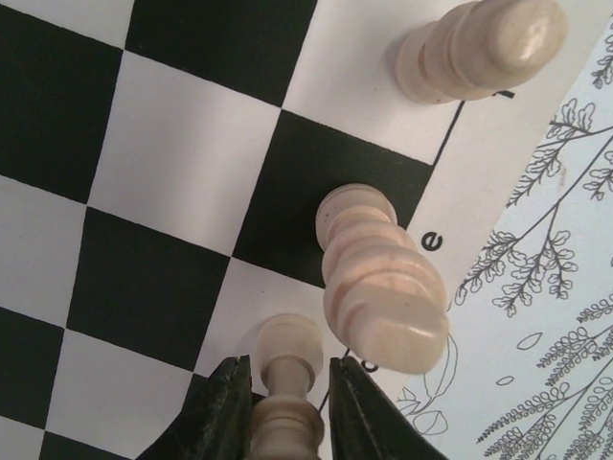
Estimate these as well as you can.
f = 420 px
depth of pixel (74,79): 9cm
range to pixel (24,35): 9cm
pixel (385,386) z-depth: 11cm
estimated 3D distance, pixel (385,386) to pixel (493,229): 5cm
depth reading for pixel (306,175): 10cm
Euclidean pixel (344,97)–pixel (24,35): 7cm
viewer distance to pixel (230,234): 10cm
